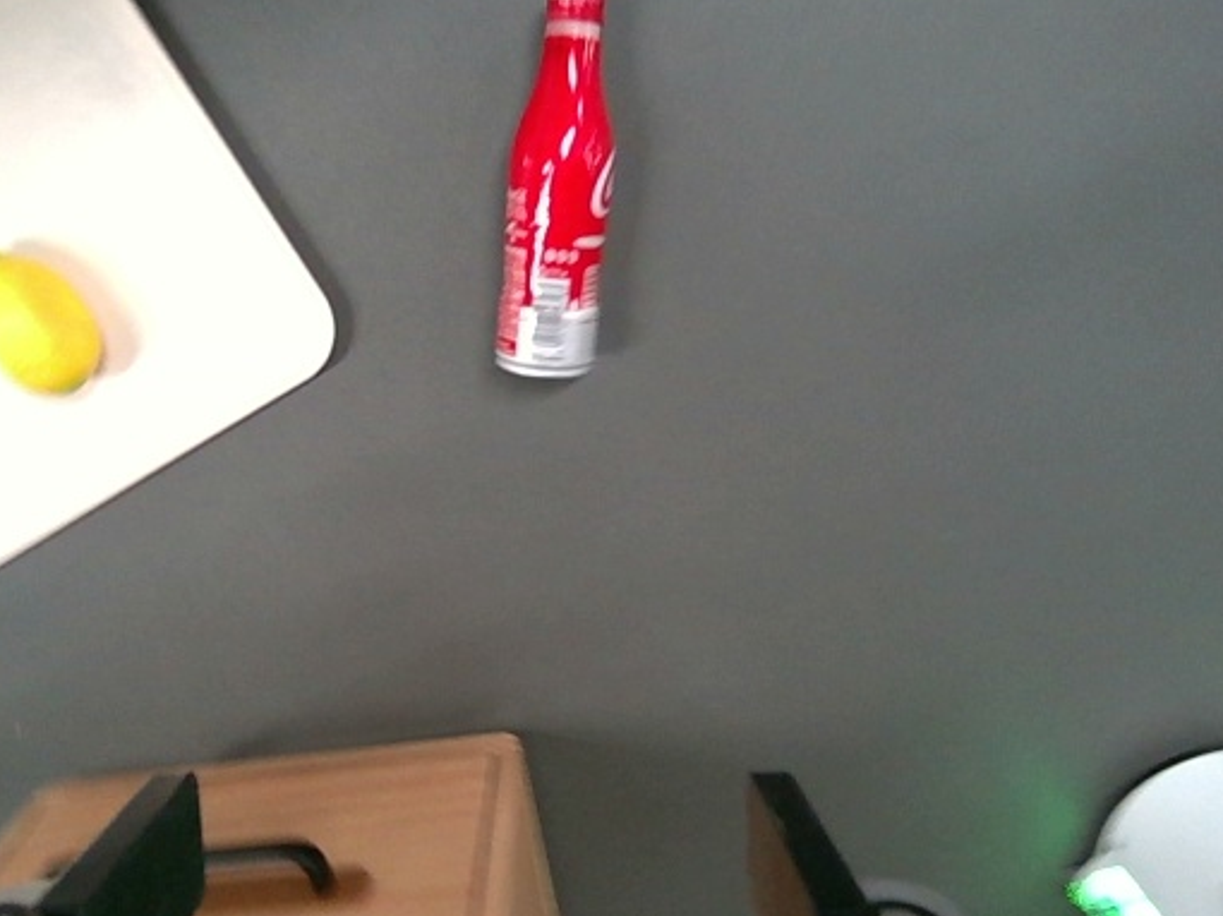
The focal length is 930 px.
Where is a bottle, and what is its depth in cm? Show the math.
Pixel: (562, 154)
Opposite edges: (508, 174), (609, 181)
Apparent size = √((609 − 508)² + (181 − 174)²) = 101 px
True size ≈ 4.9 cm
Depth = focal length × true size / apparent size = 930 × 4.9 / 101 = 45.1 cm
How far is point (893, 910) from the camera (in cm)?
9.8
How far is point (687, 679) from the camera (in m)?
0.574
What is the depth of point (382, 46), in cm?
46.3
